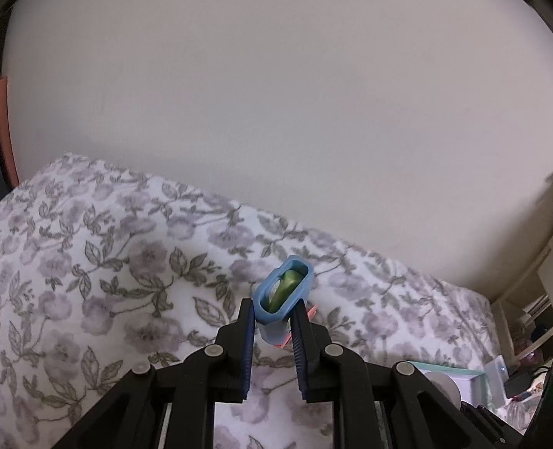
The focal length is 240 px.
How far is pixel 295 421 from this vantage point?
189 millimetres

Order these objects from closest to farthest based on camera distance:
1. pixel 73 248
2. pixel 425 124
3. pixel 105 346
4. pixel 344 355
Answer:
pixel 344 355 < pixel 105 346 < pixel 73 248 < pixel 425 124

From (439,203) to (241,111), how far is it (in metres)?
0.398

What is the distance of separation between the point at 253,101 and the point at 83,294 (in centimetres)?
39.4

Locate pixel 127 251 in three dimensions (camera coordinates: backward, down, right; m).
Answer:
(-0.302, 0.037, -0.223)

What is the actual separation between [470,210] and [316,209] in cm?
32.6

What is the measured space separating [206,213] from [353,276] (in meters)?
0.274

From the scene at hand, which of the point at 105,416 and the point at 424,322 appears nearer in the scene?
the point at 105,416

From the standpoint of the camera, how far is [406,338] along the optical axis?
0.984 feet

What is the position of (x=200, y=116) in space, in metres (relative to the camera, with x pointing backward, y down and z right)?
(-0.397, -0.206, -0.140)

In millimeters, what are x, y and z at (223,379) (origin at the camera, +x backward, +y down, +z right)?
(-65, 51, -17)

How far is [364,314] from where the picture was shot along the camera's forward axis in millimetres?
319

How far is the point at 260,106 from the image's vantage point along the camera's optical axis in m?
0.367

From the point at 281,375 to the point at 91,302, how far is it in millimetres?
258

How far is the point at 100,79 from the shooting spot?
0.374 meters

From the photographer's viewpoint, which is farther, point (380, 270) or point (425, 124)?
point (380, 270)

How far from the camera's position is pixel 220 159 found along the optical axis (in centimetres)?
43.5

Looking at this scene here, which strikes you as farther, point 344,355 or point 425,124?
point 425,124

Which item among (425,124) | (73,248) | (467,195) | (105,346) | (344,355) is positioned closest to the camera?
(344,355)

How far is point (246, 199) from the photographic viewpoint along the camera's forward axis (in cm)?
46.6

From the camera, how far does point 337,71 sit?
30.6cm

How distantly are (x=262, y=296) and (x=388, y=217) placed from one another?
14.72 inches

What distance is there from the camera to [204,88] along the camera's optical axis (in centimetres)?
36.7
